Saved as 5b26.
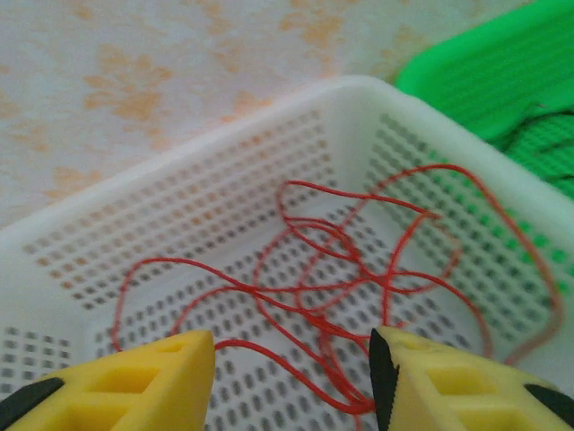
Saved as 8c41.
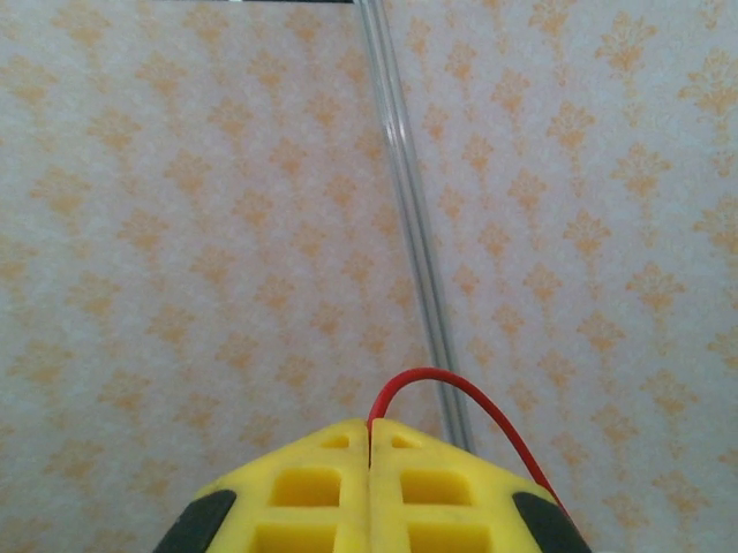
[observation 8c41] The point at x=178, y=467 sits 23.0 inches from the camera.
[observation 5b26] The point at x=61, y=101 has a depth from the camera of 8.9 inches.
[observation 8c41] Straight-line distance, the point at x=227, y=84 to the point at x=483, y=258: 17.2 inches.
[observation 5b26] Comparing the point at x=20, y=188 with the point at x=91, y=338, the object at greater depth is the point at x=91, y=338.
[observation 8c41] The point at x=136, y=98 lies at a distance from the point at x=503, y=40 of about 18.0 inches.
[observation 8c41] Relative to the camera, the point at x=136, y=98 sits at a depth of 21.9 inches.
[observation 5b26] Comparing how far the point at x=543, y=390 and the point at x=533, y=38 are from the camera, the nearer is the point at x=543, y=390.
